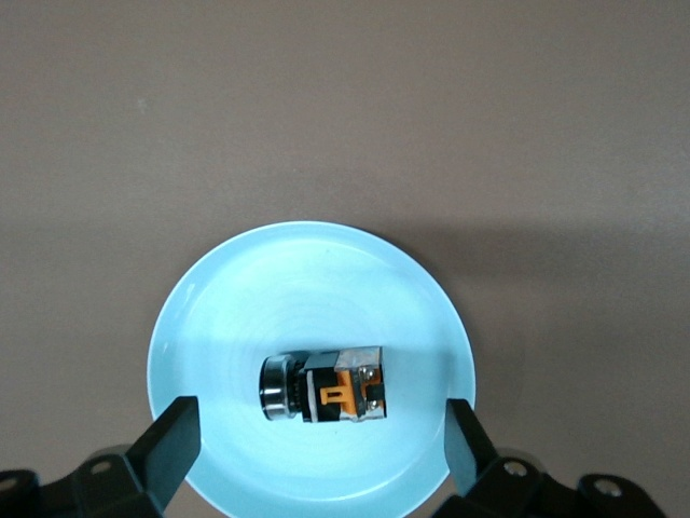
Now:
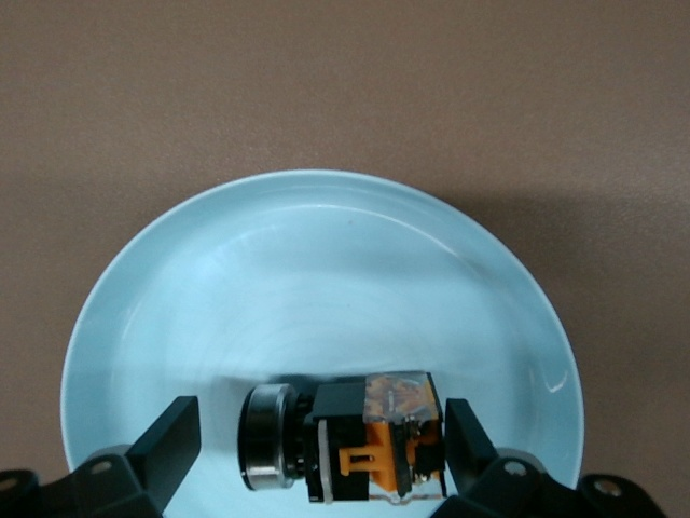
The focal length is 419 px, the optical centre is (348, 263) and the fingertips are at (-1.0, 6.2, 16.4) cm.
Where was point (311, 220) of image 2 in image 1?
[302, 251]
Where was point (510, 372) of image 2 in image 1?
[433, 347]
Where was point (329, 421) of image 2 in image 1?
[314, 371]
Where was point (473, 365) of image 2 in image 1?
[410, 341]
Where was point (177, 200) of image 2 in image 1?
[217, 241]
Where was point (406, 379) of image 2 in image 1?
[366, 350]
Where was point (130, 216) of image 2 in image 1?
[187, 251]
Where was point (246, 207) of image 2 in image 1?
[261, 244]
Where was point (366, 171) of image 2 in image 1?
[335, 219]
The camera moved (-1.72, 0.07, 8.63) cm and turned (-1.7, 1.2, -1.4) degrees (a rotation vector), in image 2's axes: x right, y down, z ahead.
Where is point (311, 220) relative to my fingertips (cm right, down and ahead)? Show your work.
Same point in image 1: (302, 251)
Lens distortion: small, but the point shifts too little to triangulate reliably
Estimated depth ≈ 15.0 cm
Right of the camera = (x - centre x) × depth / focal length = (311 - 348) × 15.0 / 419 = -1.3 cm
Down from the camera = (y - centre y) × depth / focal length = (220 - 263) × 15.0 / 419 = -1.5 cm
From the fingertips = (right, down, depth) - fingertips = (-1.3, -1.5, 15.0) - (-1.0, 6.2, 16.4) = (-0.3, -7.7, -1.4) cm
Between the fingers? no
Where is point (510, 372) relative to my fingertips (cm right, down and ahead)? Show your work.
Same point in image 1: (433, 347)
Lens distortion: small
Without the rotation = (433, 347) rotated by (1.7, -1.2, 1.4) degrees = (422, 336)
Parallax in x = 422 - 510 = -88 px
Pixels from centre = 422 - 348 = 74 px
Depth = (focal length × move right - pixels from centre × move ahead) / parallax = (419 × (-1.72) - 74 × 8.63) / (-88) = (-720.68 - 638.62) / (-88) = -1359.3 / (-88) = 15.4 cm
Right of the camera = (x - centre x) × depth / focal length = (510 - 348) × 15.4 / 419 = 6.0 cm
Down from the camera = (y - centre y) × depth / focal length = (372 - 263) × 15.4 / 419 = 4.0 cm
From the fingertips = (right, down, depth) - fingertips = (6.0, 4.0, 15.4) - (-1.0, 6.2, 16.4) = (7.0, -2.2, -1.0) cm
Between the fingers? no
